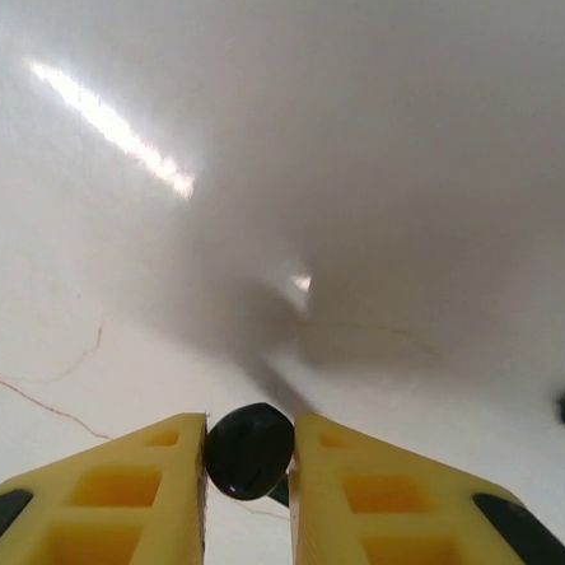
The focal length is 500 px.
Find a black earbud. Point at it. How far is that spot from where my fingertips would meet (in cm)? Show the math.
Where the fingertips would meet: pixel (250, 439), depth: about 9.4 cm
Black earbud: pixel (250, 447), depth: about 8.4 cm
Forward = object depth - fingertip depth = 8.4 - 9.4 = -1.0 cm
Right of the fingertips: about 0.0 cm
Down from the fingertips: about -0.2 cm
Distance = sqrt(forward^2 + right^2 + down^2) = sqrt((-1.0)^2 + 0.0^2 + (-0.2)^2) = 1.0 cm
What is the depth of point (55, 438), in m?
0.128
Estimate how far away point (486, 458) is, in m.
0.108
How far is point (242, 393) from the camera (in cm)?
11.0
